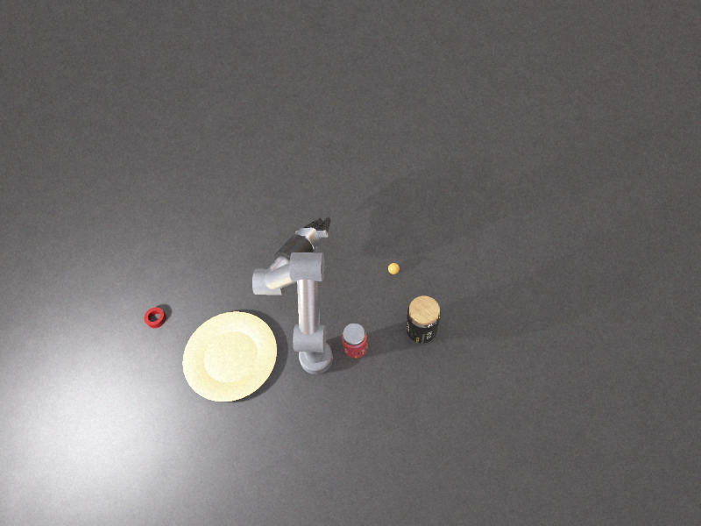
Looking through the camera, the jar at (354, 340) is about 124 centimeters away.
Straight-line distance, the jar at (354, 340) to the plate at (230, 356): 34 centimeters.
The depth of the plate at (230, 356) is 134 centimeters.
